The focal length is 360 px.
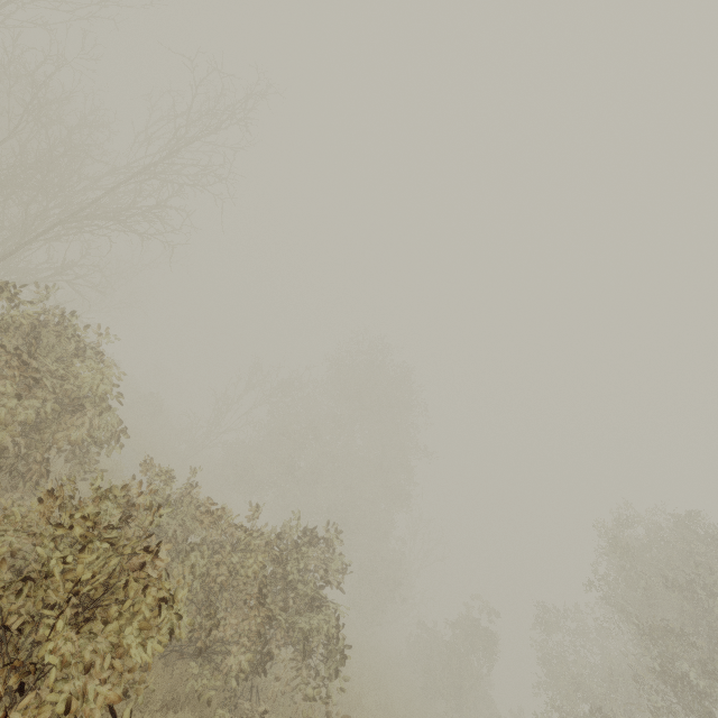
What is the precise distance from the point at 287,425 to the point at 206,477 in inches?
330

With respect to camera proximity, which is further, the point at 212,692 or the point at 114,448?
the point at 114,448

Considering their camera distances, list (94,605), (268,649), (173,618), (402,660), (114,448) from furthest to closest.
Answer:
1. (402,660)
2. (114,448)
3. (268,649)
4. (173,618)
5. (94,605)

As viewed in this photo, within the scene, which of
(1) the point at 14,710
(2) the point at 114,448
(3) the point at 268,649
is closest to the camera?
(1) the point at 14,710

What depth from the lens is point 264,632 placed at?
7.03m

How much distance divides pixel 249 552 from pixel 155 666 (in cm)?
210

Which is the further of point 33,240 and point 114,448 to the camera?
point 33,240

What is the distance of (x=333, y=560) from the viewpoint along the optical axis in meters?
8.68

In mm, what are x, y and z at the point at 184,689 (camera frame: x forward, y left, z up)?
(6082, 2955, -5597)

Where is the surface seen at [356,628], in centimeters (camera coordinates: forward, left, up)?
(2216, 17, -1665)

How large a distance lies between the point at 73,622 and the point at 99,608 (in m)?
0.44

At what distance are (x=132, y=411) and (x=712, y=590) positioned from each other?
33.3 meters

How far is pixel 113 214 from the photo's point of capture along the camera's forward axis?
47.6 feet

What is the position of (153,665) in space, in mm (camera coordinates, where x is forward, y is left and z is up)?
(5836, 3347, -4988)

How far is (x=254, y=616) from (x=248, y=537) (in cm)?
125

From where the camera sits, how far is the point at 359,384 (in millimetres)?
31062

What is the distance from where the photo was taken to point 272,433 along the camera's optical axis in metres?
31.7

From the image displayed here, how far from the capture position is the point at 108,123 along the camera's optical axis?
1877 cm

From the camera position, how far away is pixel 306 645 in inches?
288

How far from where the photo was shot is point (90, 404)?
7238mm

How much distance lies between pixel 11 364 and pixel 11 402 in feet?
2.42

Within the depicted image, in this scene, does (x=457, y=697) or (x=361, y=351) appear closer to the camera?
(x=457, y=697)
